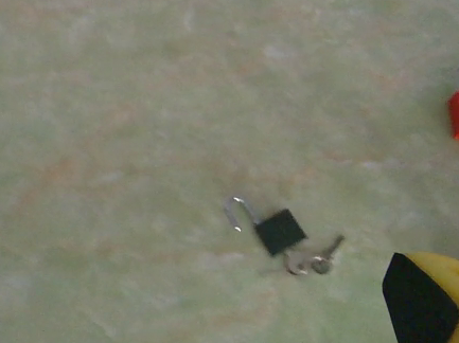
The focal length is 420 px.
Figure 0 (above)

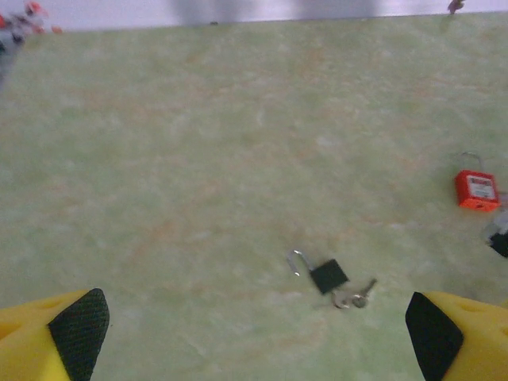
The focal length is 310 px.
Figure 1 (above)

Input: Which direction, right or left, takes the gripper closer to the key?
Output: Right.
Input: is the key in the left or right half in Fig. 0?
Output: Right.
